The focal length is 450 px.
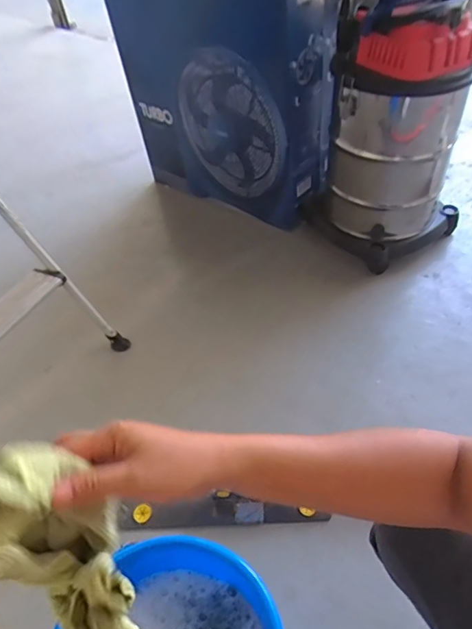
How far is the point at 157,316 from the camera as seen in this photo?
3.979ft

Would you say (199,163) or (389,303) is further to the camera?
(199,163)

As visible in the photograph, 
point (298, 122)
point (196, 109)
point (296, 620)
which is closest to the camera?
point (296, 620)

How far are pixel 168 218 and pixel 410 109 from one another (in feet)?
2.57

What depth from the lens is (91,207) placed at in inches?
62.98

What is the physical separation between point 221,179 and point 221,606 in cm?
115.7

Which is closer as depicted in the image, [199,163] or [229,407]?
[229,407]

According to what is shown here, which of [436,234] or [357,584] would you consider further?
[436,234]

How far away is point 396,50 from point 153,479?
0.97 m

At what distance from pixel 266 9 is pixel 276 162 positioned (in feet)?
1.09

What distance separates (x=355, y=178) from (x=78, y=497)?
3.313 ft

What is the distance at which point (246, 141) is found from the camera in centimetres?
126.5

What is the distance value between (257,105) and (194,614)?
3.617 feet

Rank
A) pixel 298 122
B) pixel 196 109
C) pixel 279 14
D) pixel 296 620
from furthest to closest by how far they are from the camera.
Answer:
pixel 196 109 → pixel 298 122 → pixel 279 14 → pixel 296 620

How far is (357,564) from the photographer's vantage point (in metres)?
0.72

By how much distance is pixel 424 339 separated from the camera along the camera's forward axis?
1.03 m

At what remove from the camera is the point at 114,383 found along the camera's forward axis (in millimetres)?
1173

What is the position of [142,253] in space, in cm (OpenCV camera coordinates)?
(-27.4, -17.8, 137.4)

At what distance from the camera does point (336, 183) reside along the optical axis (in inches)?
46.52

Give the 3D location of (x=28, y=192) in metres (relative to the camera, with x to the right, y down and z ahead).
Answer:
(-0.685, -0.398, 1.584)

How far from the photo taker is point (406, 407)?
3.011ft

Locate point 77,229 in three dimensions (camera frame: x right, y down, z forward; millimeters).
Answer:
(-457, -242, 1372)

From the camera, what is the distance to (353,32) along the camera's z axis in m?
0.97
